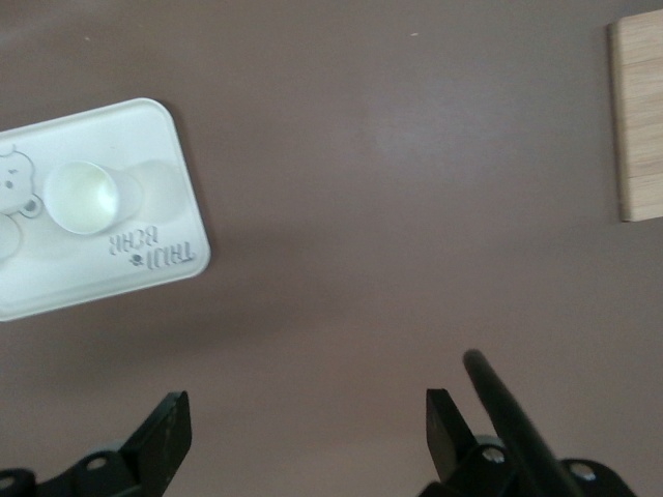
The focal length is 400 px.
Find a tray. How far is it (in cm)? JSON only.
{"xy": [105, 280], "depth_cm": 51.1}
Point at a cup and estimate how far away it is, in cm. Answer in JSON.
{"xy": [83, 197], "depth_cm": 47.4}
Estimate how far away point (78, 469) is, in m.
0.101
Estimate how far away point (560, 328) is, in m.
0.530
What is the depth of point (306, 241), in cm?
50.8
